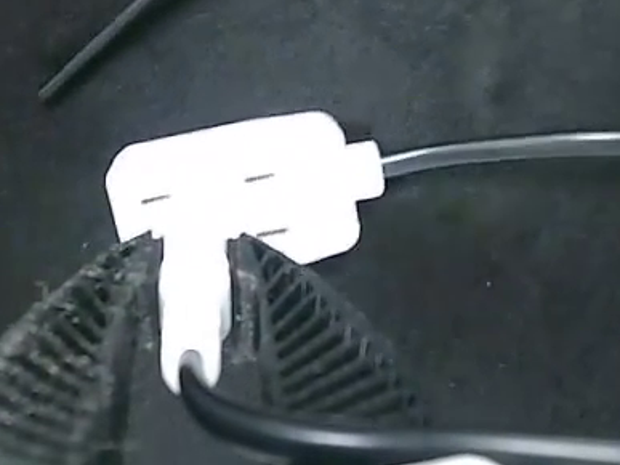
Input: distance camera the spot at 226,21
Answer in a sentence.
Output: It's roughly 6.0 in from the lens.
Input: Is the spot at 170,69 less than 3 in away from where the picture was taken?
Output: no
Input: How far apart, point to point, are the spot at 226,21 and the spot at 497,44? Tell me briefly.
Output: Looks like 2.3 in.
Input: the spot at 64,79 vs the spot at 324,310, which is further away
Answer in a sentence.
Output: The spot at 64,79 is more distant.
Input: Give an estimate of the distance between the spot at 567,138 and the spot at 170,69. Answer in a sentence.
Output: My estimate is 3.5 in.
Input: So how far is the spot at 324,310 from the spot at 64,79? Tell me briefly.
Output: 3.3 in
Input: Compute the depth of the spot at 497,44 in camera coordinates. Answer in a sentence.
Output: It's 6.2 in away.
